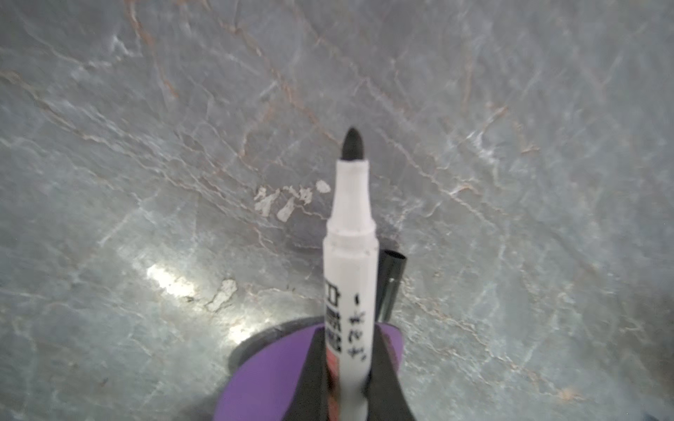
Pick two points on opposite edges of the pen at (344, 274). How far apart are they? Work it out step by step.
True size ≈ 1.3 cm
Opposite edges: (324, 274), (376, 274)
Size in pixels = 376 - 324 = 52 px
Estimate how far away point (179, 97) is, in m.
0.100
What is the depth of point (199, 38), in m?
0.099
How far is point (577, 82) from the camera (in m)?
0.155
